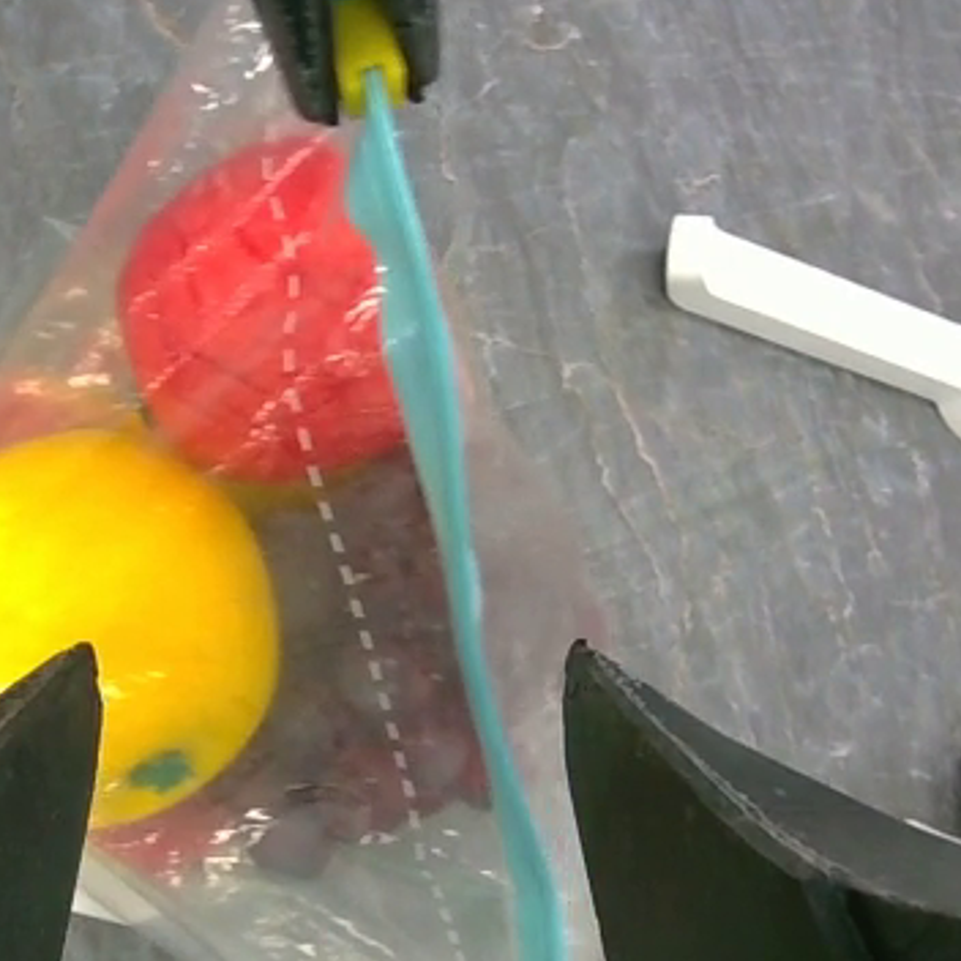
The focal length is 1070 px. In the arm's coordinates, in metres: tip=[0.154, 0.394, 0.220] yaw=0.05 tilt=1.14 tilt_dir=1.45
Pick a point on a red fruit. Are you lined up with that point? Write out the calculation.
Red fruit: at (244, 331)
Spot straight below the gripper: (111, 746)
Error right in the image ≈ -0.003 m
Error up in the image ≈ 0.069 m
Image right, in the arm's axes = (cos(yaw), sin(yaw)) = (cos(0.05), sin(0.05)) = (0.999, 0.050)
Image up, in the arm's axes = (-sin(yaw), cos(yaw)) = (-0.050, 0.999)
Move = error right * image right + error up * image up = -0.003 * (0.999, 0.050) + 0.069 * (-0.050, 0.999) = (-0.006, 0.069) m
Goal = tip + move = (0.154, 0.394) + (-0.006, 0.069) = (0.148, 0.463) m
Distance to move = sqrt((-0.006)^2 + 0.069^2) = 0.069 m
Lined up (within 0.02 m)? 0.069 >= 0.02, so no
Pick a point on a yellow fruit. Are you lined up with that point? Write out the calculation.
Yellow fruit: at (80, 536)
Spot straight below the gripper: (111, 746)
Error right in the image ≈ -0.030 m
Error up in the image ≈ 0.031 m
Image right, in the arm's axes = (cos(yaw), sin(yaw)) = (cos(0.05), sin(0.05)) = (0.999, 0.050)
Image up, in the arm's axes = (-sin(yaw), cos(yaw)) = (-0.050, 0.999)
Move = error right * image right + error up * image up = -0.030 * (0.999, 0.050) + 0.031 * (-0.050, 0.999) = (-0.032, 0.029) m
Goal = tip + move = (0.154, 0.394) + (-0.032, 0.029) = (0.122, 0.423) m
Distance to move = sqrt((-0.032)^2 + 0.029^2) = 0.043 m
Lined up (within 0.02 m)? 0.043 >= 0.02, so no
